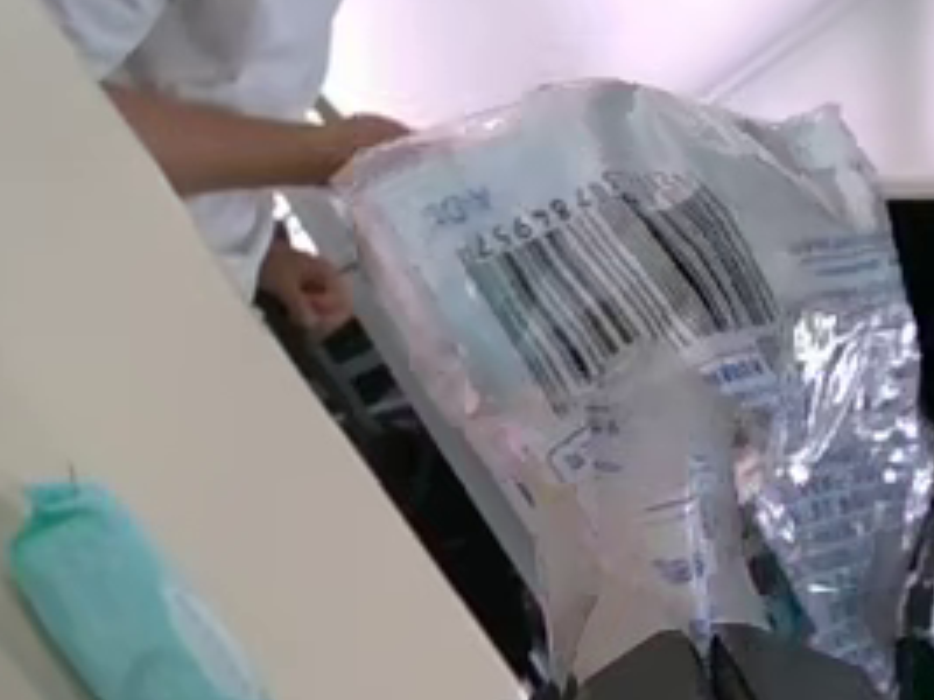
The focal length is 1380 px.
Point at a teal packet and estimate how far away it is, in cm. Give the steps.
Pixel: (138, 635)
Opposite edges: (96, 691), (207, 612)
Span in the image = sqrt((207 - 96)**2 + (691 - 612)**2) = 136 px
Physical span ~ 3.3 cm
Distance from the camera = focal length * physical span / span in the image = 1380 * 3.3 / 136 = 33.5 cm
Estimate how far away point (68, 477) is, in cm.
39.9
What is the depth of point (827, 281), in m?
0.138
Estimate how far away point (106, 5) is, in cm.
96.2
